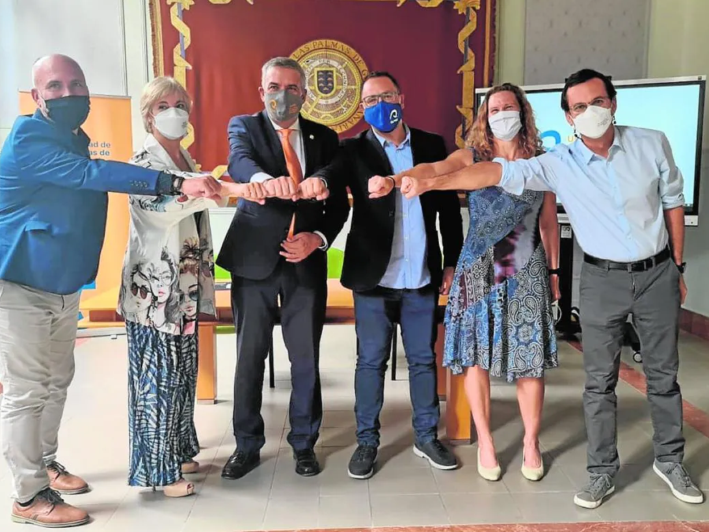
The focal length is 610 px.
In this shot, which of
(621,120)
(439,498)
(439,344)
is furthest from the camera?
(621,120)

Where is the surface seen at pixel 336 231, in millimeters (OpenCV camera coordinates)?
(-75, -145, 2575)

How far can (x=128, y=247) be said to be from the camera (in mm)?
2236

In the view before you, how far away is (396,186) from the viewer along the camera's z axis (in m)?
2.24

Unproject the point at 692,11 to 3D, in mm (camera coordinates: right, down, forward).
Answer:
(2741, -2062, 5025)

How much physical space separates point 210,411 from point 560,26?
443 centimetres

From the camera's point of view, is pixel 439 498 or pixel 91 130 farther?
pixel 91 130

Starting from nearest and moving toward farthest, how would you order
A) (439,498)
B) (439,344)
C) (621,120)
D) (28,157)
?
(28,157) < (439,498) < (439,344) < (621,120)

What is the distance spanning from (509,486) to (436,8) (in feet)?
14.0

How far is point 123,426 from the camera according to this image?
124 inches

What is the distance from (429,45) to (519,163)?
347 centimetres

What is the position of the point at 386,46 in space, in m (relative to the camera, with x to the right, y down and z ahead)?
(0.28, -1.92, 5.39)

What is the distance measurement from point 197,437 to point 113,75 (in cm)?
370

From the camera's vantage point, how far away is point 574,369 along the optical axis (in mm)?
4183

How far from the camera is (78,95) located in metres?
2.11

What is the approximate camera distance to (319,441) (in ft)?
9.74

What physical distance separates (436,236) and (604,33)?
391 cm

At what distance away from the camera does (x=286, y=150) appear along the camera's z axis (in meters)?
2.46

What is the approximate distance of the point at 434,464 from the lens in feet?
8.76

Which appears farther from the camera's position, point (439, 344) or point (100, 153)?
point (100, 153)

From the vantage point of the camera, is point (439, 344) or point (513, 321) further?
point (439, 344)

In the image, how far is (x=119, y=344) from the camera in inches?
192

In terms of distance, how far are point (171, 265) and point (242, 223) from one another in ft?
1.16
